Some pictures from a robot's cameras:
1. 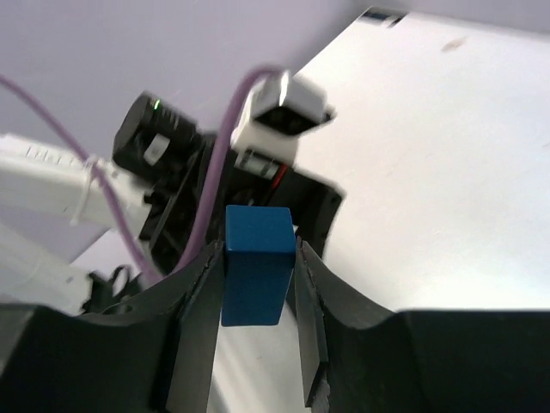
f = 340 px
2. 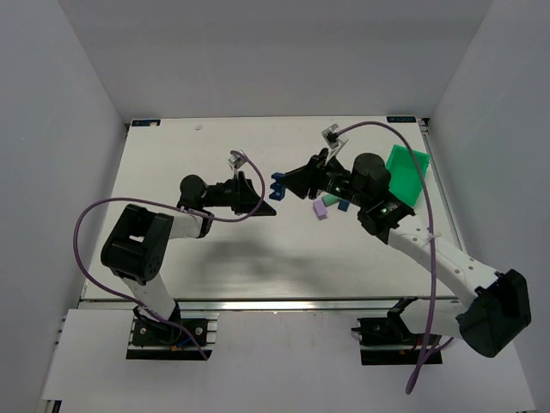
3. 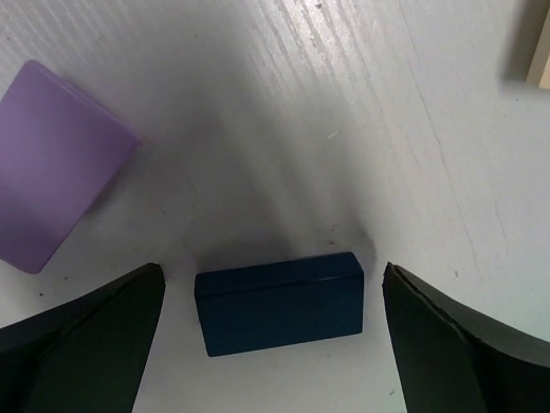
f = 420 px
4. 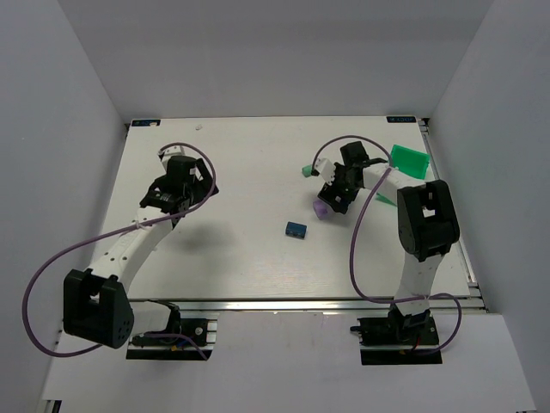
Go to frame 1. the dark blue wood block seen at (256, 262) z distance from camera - 14.1 cm
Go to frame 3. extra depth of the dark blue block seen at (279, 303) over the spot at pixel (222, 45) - 2.2 cm
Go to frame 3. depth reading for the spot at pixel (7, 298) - 14.7 cm
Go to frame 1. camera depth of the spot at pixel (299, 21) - 74.0 cm
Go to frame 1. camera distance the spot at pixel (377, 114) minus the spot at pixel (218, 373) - 11.4 cm
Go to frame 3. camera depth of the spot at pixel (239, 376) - 17.5 cm
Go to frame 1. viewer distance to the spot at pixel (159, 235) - 23.9 cm
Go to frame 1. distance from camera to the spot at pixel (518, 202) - 39.5 cm
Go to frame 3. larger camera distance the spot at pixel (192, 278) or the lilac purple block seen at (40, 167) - The spot at pixel (192, 278)
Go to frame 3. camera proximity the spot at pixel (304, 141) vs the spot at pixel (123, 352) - The spot at pixel (123, 352)
